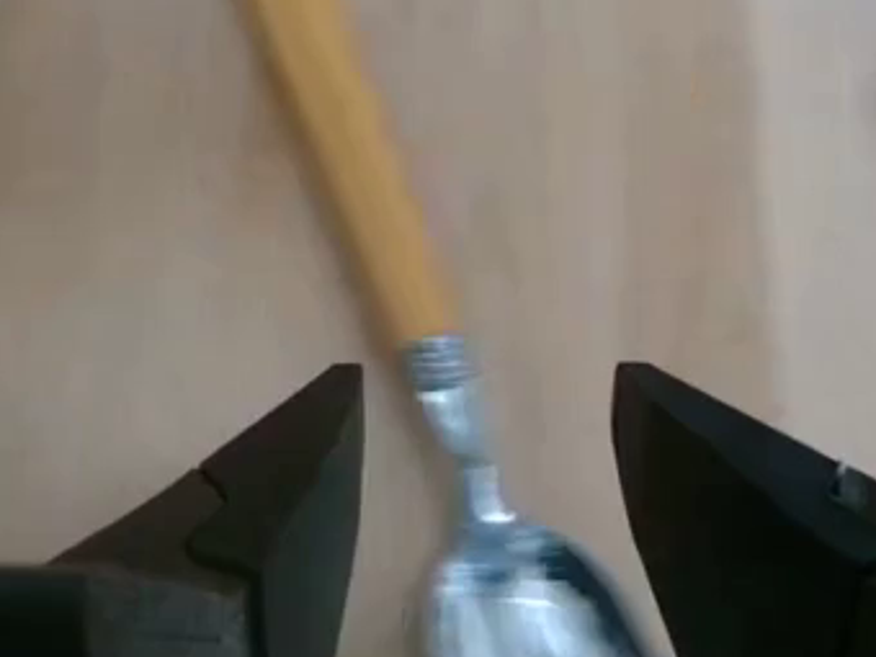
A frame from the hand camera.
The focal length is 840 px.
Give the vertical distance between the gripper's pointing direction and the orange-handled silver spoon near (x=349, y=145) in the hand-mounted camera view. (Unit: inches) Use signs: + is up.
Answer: +0.6
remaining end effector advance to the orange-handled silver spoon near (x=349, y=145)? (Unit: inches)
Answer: 2.8
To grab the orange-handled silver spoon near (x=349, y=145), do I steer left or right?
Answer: left
